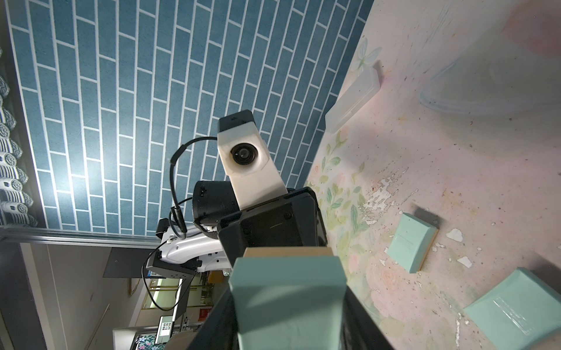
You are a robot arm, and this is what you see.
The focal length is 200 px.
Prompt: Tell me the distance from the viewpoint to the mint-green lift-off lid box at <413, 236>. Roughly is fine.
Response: 32cm

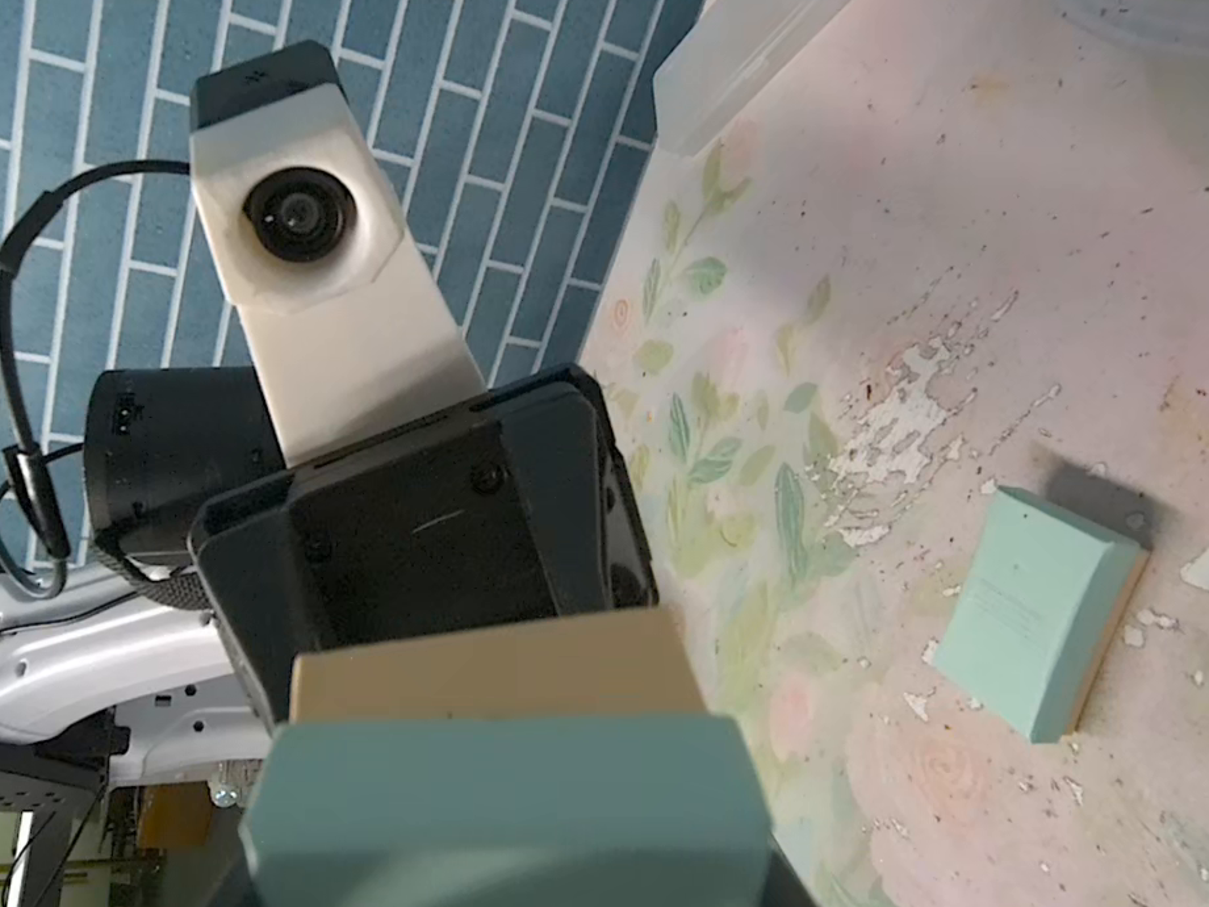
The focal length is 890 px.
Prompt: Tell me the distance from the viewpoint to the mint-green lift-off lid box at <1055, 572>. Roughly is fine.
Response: 34cm

